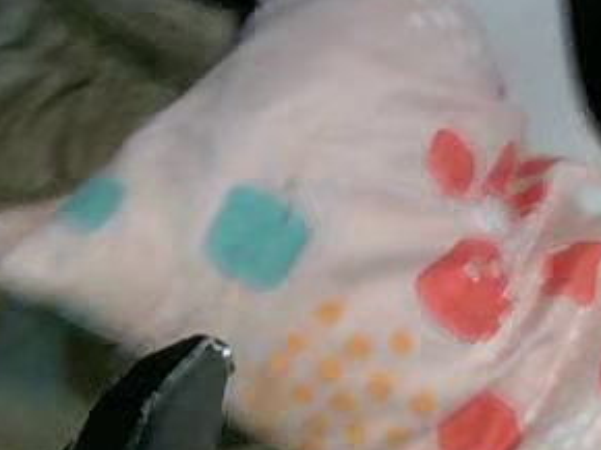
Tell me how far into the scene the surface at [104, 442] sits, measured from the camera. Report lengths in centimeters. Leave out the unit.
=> 8.4
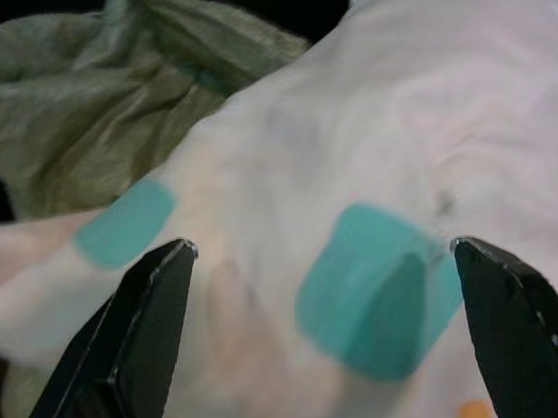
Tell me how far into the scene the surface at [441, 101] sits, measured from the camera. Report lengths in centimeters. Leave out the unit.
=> 14.8
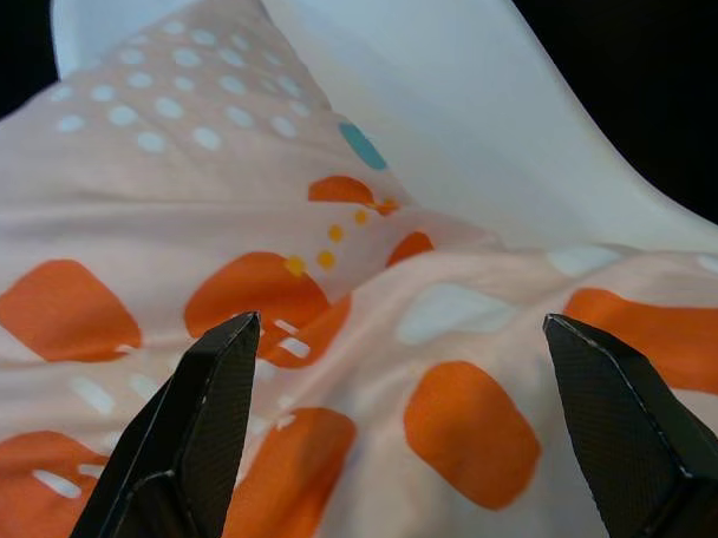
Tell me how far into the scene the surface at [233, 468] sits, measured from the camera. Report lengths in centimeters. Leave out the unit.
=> 9.0
